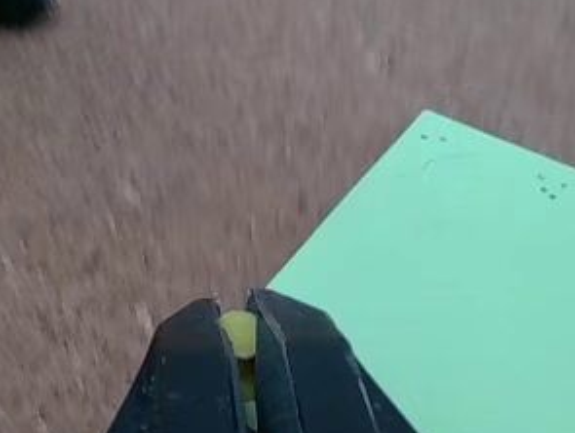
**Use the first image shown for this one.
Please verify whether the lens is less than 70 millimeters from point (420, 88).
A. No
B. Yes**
A

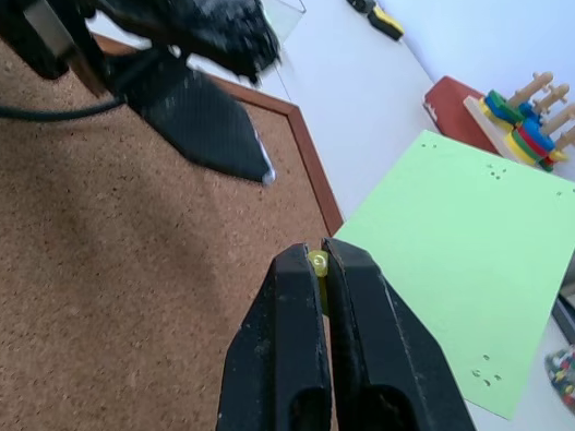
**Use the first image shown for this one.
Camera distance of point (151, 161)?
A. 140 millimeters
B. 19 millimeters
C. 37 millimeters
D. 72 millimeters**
A

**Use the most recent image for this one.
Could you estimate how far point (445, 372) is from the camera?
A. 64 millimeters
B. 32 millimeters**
A

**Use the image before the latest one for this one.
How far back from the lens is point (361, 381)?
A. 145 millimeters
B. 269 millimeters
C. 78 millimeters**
C

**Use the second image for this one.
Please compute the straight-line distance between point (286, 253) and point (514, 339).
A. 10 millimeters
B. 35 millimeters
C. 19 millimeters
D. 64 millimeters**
D

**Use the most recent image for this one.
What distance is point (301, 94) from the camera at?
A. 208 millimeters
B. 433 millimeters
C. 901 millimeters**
B

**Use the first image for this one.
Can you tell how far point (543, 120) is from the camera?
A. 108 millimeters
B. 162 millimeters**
B

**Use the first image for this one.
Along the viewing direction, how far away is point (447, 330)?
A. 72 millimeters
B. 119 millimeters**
B

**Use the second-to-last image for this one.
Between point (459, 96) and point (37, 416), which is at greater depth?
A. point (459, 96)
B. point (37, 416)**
A

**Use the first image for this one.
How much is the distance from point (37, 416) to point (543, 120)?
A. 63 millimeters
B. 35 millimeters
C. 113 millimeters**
C

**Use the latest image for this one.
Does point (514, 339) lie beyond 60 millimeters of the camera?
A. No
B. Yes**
B

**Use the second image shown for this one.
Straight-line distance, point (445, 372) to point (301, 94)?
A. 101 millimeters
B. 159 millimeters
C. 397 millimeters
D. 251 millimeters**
C

